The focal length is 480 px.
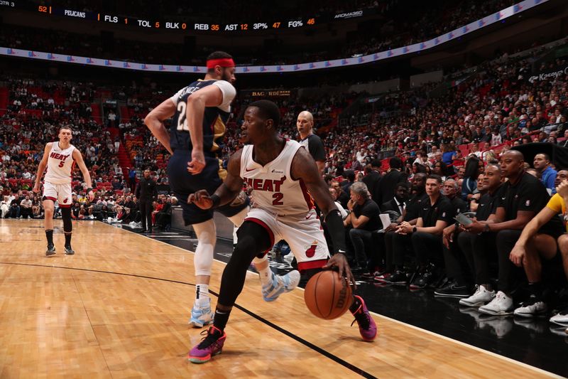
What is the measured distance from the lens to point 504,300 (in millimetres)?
4164

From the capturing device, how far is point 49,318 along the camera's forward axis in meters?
3.58

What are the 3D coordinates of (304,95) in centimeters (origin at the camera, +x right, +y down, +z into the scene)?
(145, -649, 3347)

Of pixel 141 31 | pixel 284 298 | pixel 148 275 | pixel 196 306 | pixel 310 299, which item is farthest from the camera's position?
pixel 141 31

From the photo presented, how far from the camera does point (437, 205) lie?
550 centimetres

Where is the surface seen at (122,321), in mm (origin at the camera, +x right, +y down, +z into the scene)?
(-1208, 982, 3611)

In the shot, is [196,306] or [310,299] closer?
[310,299]

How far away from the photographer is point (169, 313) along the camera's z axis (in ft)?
12.8

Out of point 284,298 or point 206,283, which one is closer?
point 206,283

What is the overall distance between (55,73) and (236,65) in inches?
489

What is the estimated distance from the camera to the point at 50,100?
3044 centimetres

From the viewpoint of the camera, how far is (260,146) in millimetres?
3047

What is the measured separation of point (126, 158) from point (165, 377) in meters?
28.3

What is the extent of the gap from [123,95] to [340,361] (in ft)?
111

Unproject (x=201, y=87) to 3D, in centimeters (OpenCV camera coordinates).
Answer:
(-62, -77, 364)

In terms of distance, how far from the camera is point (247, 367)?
2658 millimetres

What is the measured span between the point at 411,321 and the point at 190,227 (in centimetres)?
966

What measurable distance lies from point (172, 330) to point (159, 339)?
24 centimetres

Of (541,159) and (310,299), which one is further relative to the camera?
(541,159)

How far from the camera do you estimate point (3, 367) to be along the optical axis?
250 cm

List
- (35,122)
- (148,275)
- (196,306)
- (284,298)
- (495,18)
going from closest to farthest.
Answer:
(196,306) → (284,298) → (148,275) → (495,18) → (35,122)

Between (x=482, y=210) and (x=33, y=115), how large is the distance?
29269mm

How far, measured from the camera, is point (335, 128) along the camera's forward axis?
2895 cm
